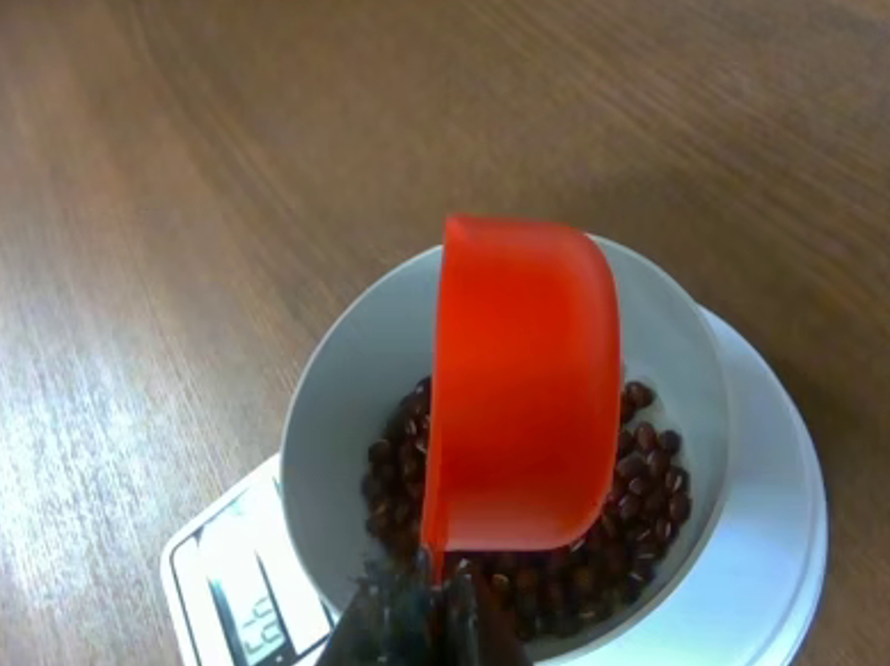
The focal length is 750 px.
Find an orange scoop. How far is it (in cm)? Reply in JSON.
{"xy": [525, 376], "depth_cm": 9.9}
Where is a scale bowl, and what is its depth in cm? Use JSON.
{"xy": [374, 353], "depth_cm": 22.9}
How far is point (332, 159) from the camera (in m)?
0.39
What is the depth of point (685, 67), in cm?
33.7
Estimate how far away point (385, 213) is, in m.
0.36
